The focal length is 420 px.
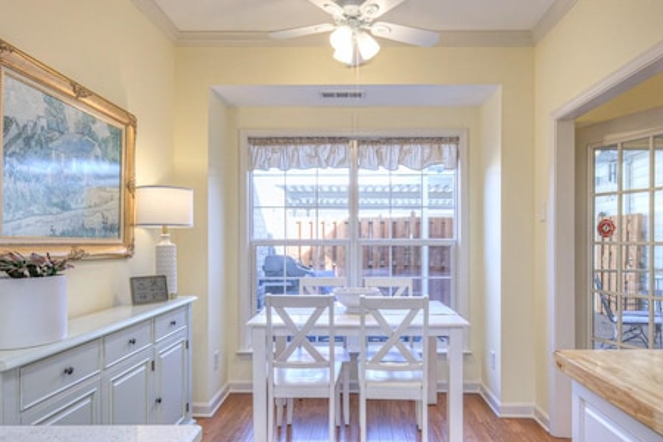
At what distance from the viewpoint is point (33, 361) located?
1.41 m

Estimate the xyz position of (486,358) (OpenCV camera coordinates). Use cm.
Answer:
(126, 111, 324)

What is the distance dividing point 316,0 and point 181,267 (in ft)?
6.60

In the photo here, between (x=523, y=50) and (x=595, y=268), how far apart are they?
5.37 feet

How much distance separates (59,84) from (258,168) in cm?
177

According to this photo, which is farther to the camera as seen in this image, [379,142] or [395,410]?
[379,142]

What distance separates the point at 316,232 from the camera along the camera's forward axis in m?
3.65

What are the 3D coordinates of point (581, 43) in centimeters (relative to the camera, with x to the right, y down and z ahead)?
(145, -102, 239)

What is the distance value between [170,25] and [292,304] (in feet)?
7.12

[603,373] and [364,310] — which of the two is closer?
[603,373]

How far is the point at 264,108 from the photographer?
3.64 metres

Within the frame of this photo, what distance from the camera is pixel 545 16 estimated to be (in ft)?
9.10

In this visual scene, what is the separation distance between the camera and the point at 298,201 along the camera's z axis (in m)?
3.67

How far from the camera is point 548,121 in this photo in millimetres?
2740

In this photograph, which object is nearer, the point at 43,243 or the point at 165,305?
the point at 43,243

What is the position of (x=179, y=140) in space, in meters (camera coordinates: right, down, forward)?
(-1.12, -0.59, 3.18)

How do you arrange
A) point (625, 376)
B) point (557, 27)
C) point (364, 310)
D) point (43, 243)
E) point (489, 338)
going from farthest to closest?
point (489, 338) → point (557, 27) → point (364, 310) → point (43, 243) → point (625, 376)

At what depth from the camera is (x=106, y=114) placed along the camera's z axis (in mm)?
2353

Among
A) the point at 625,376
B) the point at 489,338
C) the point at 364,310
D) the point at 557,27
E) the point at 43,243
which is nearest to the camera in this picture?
the point at 625,376

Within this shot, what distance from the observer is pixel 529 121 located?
298cm

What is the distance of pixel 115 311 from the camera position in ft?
7.17

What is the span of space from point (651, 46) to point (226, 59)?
2616 millimetres

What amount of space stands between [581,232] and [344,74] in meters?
2.01
